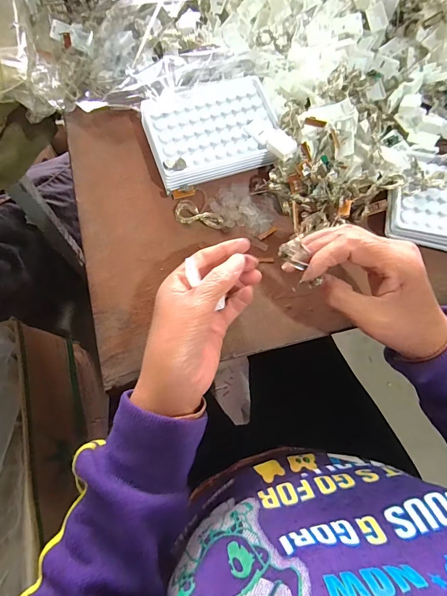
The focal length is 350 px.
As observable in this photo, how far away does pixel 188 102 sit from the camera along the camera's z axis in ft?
1.172

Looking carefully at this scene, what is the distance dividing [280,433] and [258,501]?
1.035 ft

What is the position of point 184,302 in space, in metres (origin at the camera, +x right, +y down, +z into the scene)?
(-0.029, 0.003, 0.259)

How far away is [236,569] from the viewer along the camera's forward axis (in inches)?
9.15

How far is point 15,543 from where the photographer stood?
470mm

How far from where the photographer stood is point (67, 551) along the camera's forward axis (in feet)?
0.791

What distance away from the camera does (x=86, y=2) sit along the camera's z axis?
0.378 m

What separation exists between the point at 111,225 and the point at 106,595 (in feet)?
0.926

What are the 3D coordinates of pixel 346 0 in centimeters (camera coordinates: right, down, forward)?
(13.5, -32.8, 37.5)

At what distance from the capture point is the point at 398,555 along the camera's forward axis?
9.10 inches

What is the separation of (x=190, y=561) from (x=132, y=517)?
62mm

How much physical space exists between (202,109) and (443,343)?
307 millimetres

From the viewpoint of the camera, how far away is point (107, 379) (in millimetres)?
305

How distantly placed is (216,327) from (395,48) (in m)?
0.393

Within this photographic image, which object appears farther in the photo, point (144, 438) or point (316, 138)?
point (316, 138)

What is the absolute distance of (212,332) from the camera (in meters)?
0.302

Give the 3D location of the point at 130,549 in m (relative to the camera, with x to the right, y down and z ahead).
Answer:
(-0.058, 0.155, 0.230)

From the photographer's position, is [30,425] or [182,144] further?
[30,425]

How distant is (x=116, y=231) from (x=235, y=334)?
6.07 inches

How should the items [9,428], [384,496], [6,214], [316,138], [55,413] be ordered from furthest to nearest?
[6,214], [55,413], [9,428], [316,138], [384,496]

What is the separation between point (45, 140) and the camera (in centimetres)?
46.2

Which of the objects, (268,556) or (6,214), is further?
(6,214)

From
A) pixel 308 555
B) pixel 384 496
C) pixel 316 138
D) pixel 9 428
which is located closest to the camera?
pixel 308 555
